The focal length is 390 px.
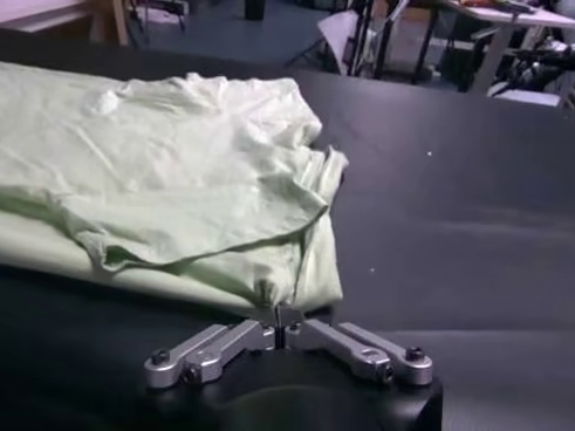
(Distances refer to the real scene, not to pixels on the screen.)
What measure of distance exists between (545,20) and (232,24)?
155.91 inches

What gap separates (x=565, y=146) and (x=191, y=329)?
1.685ft

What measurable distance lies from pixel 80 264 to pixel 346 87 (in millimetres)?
486

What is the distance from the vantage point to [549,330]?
0.27m

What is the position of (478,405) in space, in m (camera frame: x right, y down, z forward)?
(0.106, 0.106, 0.220)

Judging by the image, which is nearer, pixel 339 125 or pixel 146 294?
pixel 146 294

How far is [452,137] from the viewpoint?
50.0 centimetres

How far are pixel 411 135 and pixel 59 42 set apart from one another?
2.034 feet

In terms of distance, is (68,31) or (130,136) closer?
(130,136)

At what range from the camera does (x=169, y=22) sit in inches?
170.26

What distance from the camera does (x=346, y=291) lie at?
0.906 feet

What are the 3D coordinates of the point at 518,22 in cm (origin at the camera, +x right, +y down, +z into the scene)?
(75.6, -63.3, 133.5)

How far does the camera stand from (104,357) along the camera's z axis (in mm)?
214

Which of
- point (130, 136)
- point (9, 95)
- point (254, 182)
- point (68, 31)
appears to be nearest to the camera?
point (254, 182)

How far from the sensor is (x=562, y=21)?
1368mm

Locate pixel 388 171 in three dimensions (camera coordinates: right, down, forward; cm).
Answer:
(10.5, -4.6, 41.7)

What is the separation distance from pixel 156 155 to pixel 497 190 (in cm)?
34.3

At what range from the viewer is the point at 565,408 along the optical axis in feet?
0.74

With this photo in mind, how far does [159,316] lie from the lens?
24.1cm

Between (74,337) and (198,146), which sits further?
(198,146)

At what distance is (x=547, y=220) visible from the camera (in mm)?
374

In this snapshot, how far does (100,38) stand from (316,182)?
4.069ft

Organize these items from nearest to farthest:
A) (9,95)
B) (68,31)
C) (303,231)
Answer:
(303,231) < (9,95) < (68,31)
